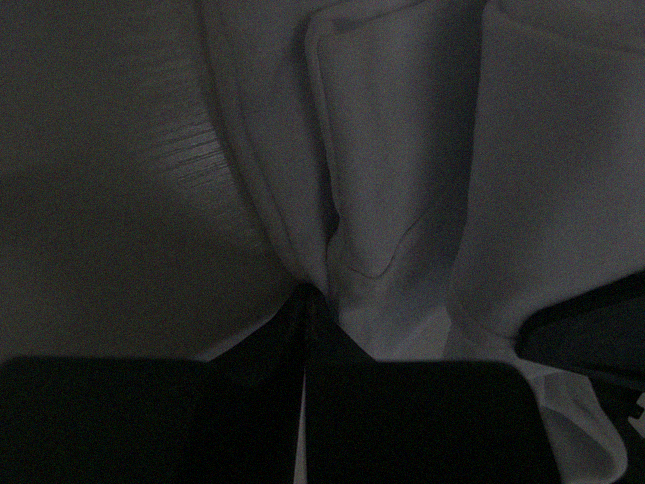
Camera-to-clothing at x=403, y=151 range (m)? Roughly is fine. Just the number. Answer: 0.14
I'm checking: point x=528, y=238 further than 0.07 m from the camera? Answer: Yep
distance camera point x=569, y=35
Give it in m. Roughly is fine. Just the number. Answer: 0.07
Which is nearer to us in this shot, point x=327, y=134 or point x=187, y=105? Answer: point x=187, y=105
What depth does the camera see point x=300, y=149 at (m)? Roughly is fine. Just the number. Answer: 0.12
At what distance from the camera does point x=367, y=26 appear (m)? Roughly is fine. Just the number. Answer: 0.10
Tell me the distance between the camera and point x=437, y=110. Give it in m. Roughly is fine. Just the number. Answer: 0.14
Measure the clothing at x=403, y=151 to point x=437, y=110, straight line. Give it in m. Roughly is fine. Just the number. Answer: 0.02
